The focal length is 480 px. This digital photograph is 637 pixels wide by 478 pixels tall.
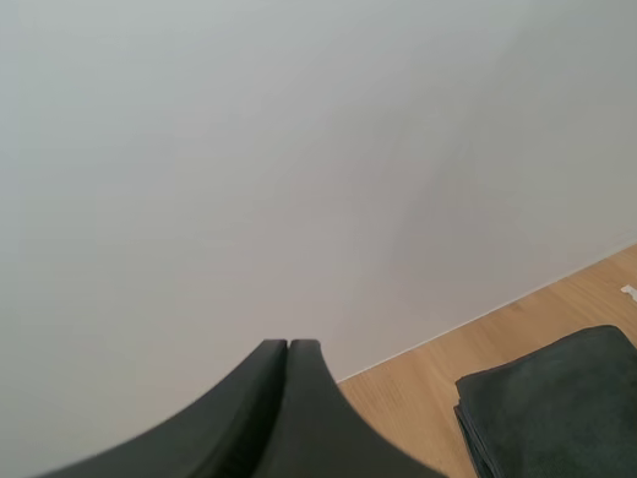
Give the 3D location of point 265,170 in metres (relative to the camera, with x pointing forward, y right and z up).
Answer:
(0.469, -0.052, 0.067)

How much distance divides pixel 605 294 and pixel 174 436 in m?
0.569

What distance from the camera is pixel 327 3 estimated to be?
412 mm

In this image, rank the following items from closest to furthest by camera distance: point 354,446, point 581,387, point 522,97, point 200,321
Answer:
point 354,446, point 581,387, point 522,97, point 200,321

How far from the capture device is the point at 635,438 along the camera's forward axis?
36.1 cm

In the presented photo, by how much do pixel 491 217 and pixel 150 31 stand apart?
1.274 feet

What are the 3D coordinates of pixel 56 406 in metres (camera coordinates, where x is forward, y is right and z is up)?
(0.556, -0.299, -0.192)

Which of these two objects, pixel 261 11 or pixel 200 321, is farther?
pixel 200 321

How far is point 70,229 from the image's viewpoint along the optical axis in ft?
1.531

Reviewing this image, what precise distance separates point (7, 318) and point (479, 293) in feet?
1.704

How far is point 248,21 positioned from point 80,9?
13.2 centimetres

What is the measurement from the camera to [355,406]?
1.810 feet

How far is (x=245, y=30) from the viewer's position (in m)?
0.412

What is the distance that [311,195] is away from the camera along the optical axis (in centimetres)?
48.7

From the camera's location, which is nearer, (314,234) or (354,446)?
(354,446)

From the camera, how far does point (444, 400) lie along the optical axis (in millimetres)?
503

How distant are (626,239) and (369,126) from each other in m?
0.363

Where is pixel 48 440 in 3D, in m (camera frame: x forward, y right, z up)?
(0.575, -0.320, -0.239)

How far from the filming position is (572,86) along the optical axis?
475mm

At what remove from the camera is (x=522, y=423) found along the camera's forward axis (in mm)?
409

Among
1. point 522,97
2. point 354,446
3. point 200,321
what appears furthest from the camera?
point 200,321

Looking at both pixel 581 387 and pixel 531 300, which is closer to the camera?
pixel 581 387

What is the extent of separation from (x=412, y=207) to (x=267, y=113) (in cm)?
18.1
